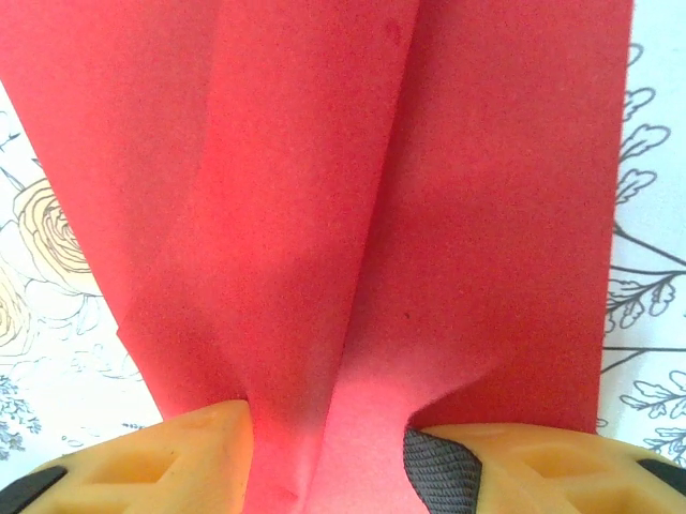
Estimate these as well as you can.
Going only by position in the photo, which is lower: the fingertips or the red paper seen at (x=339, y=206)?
the fingertips
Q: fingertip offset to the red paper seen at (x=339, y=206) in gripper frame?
0.2 cm to the left; 5.3 cm up; 1.3 cm back
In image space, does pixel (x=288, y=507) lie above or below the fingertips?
below
